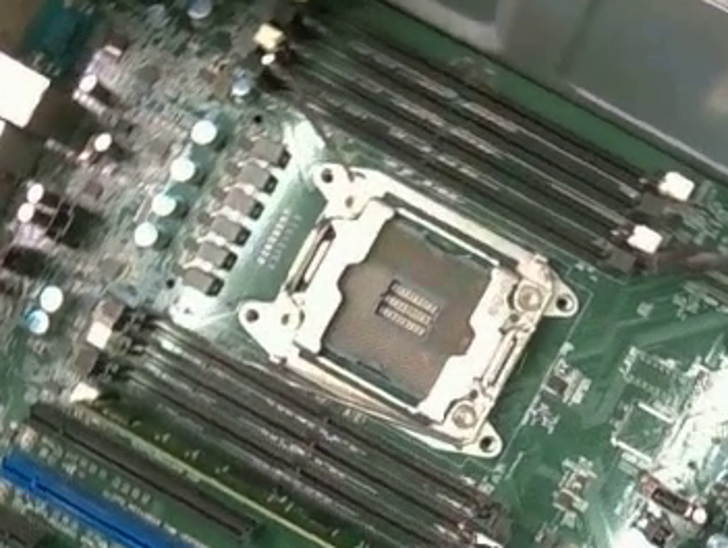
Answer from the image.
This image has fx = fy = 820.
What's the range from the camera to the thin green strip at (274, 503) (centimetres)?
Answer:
Approximately 28.8 cm
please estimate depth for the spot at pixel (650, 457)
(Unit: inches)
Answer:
Approximately 10.9 in
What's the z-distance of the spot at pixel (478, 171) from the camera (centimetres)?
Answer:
Approximately 29.0 cm
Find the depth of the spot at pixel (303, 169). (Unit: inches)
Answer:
Approximately 11.7 in
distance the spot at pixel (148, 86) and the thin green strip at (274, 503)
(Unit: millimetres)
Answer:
Approximately 157 mm
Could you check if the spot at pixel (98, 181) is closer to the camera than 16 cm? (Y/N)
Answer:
N
